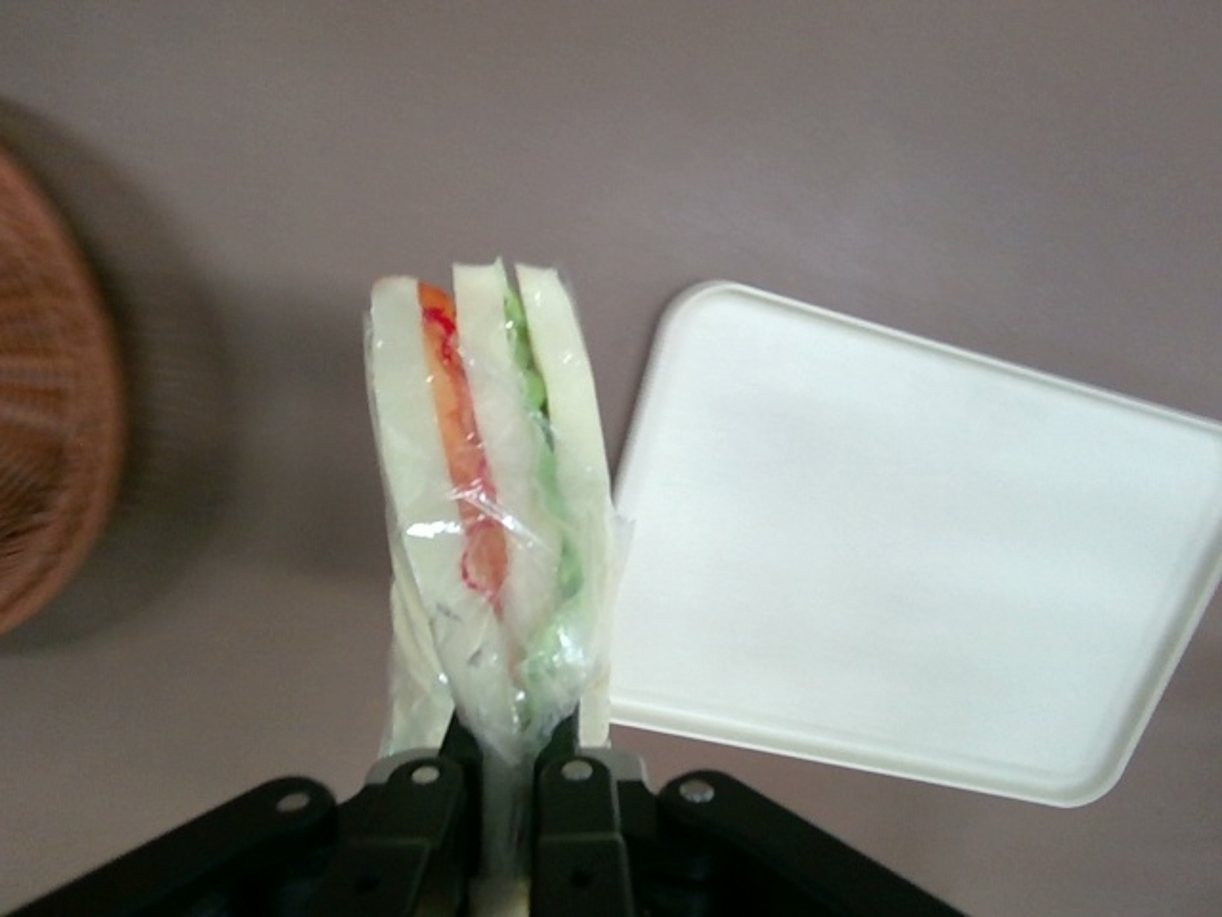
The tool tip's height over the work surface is 25.5 centimetres.
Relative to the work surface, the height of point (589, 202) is 0.0 centimetres.
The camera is 40.1 centimetres above the work surface.
